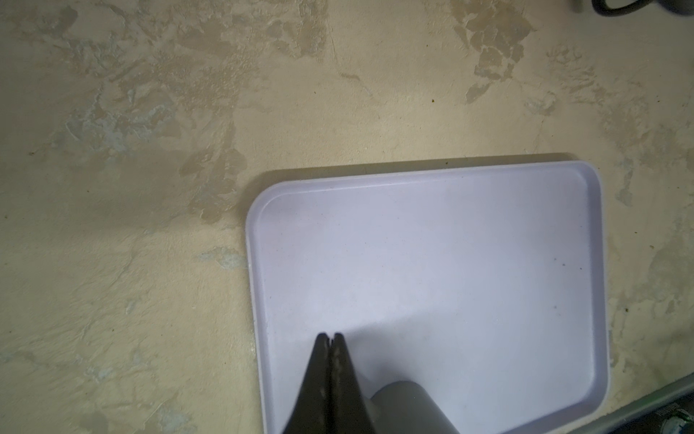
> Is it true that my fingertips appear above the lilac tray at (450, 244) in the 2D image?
No.
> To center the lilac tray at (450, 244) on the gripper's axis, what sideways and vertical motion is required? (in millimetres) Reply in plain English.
Move 112mm right and 46mm down.
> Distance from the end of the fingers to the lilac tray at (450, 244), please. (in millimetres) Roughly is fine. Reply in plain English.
Roughly 181mm.
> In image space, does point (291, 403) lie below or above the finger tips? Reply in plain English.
In the photo, point (291, 403) is below the finger tips.
